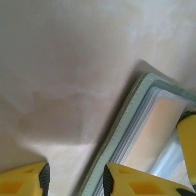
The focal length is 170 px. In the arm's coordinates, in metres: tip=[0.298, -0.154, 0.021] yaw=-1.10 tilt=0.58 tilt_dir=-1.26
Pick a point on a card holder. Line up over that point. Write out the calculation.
Card holder: pixel (112, 147)
Going straight down, the gripper lands at: (67, 160)
Error right in the picture ≈ 0.029 m
Error up in the picture ≈ 0.001 m
Picture right, in the arm's axes = (cos(yaw), sin(yaw)) = (cos(-1.10), sin(-1.10)) = (0.454, -0.891)
Picture up, in the arm's axes = (-sin(yaw), cos(yaw)) = (0.891, 0.454)
Move = error right · picture right + error up · picture up = 0.029 · (0.454, -0.891) + 0.001 · (0.891, 0.454) = (0.014, -0.025) m
Goal = tip + move = (0.298, -0.154) + (0.014, -0.025) = (0.312, -0.179) m
Length of the move = √(0.014² + (-0.025)²) = 0.029 m
Lined up already (within 0.02 m)? 0.029 ≥ 0.02, so no
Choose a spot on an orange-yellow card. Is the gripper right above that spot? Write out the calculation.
Orange-yellow card: pixel (154, 132)
Going straight down, the gripper lands at: (67, 160)
Error right in the picture ≈ 0.067 m
Error up in the picture ≈ -0.003 m
Picture right, in the arm's axes = (cos(yaw), sin(yaw)) = (cos(-1.10), sin(-1.10)) = (0.454, -0.891)
Picture up, in the arm's axes = (-sin(yaw), cos(yaw)) = (0.891, 0.454)
Move = error right · picture right + error up · picture up = 0.067 · (0.454, -0.891) + (-0.003) · (0.891, 0.454) = (0.028, -0.061) m
Goal = tip + move = (0.298, -0.154) + (0.028, -0.061) = (0.326, -0.215) m
Length of the move = √(0.028² + (-0.061)²) = 0.067 m
Lined up (within 0.02 m)? 0.067 ≥ 0.02, so no
